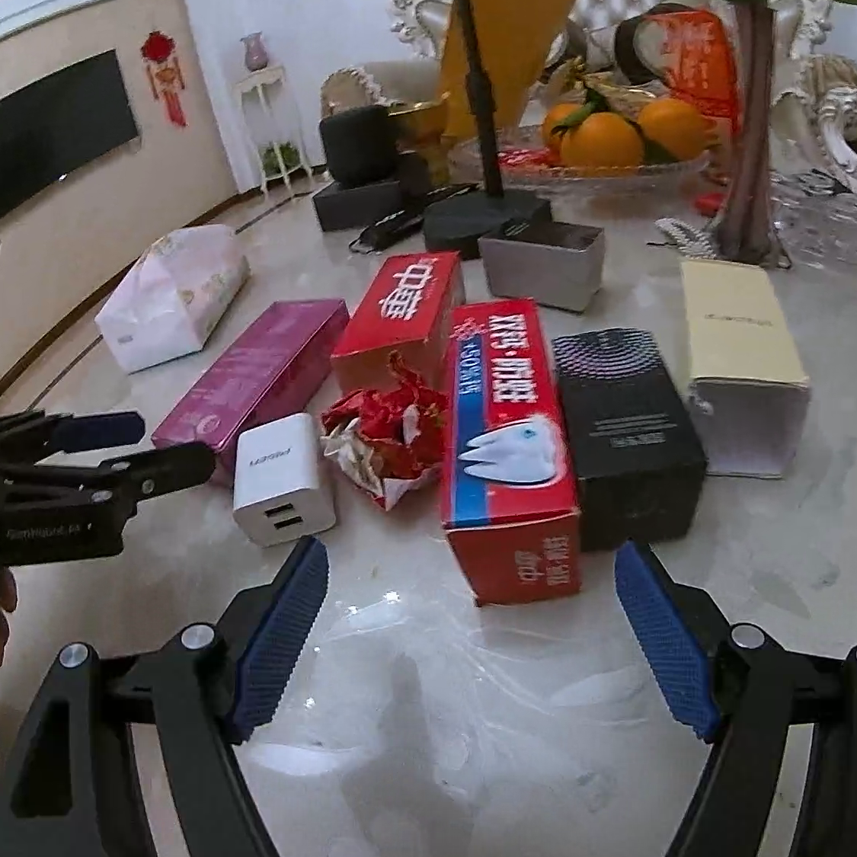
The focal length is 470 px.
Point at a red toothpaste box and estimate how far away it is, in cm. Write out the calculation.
Pixel: (512, 443)
Edges: (445, 461), (566, 444)
Size in the image = √((566 - 445)² + (461 - 444)²) = 122 px
Actual size ≈ 3.4 cm
Depth = focal length · actual size / size in the image = 470 · 3.4 / 122 = 13.1 cm
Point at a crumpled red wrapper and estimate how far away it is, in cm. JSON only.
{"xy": [389, 438], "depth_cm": 17.1}
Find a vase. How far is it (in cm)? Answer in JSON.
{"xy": [746, 209], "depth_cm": 26.8}
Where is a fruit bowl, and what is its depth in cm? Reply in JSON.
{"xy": [587, 161], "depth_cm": 34.8}
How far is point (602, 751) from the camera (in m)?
0.104
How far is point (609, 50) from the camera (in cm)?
116.3
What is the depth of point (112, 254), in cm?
216.3
